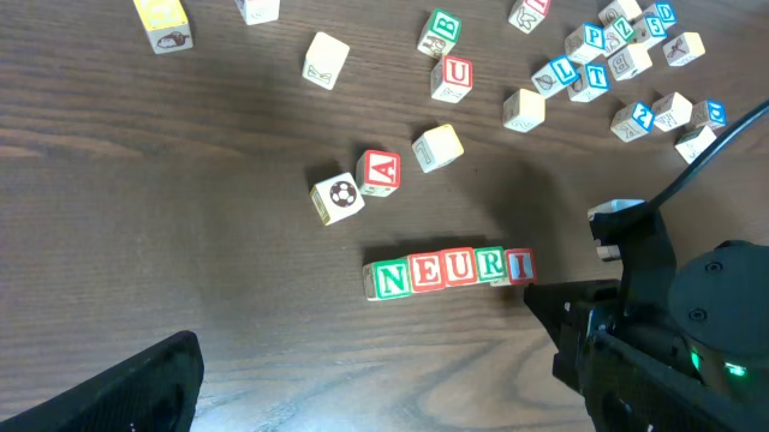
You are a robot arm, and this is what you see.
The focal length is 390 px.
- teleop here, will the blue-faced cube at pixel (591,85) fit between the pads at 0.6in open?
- no
